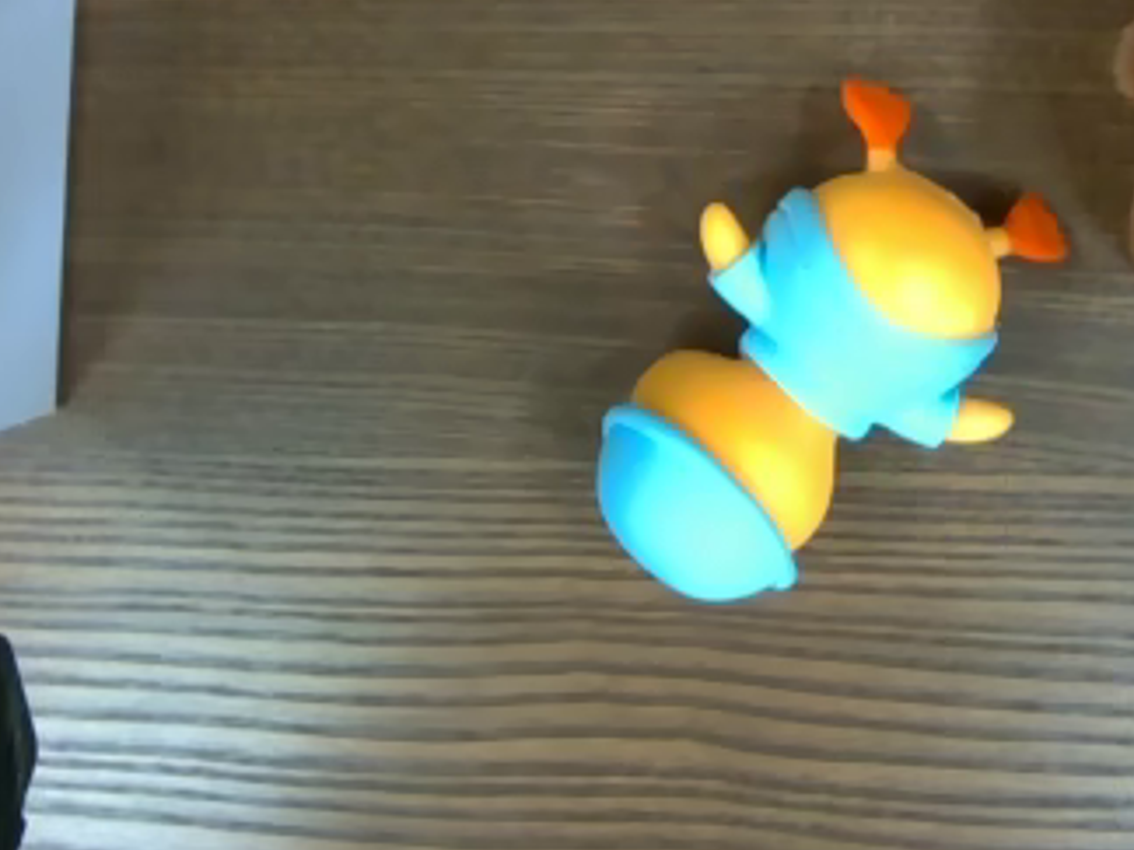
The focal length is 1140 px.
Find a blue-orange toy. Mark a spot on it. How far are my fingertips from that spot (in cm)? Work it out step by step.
Where the fingertips would meet: at (596, 696), depth: about 9.5 cm
Blue-orange toy: at (862, 288), depth: about 22.6 cm
Forward = object depth - fingertip depth = 22.6 - 9.5 = 13.1 cm
Right of the fingertips: about 5.3 cm
Down from the fingertips: about -3.3 cm
Straight-line distance = sqrt(forward^2 + right^2 + down^2) = sqrt(13.1^2 + 5.3^2 + (-3.3)^2) = 14.5 cm
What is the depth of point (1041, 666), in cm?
27.6
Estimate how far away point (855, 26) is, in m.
0.268
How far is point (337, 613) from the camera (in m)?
0.295
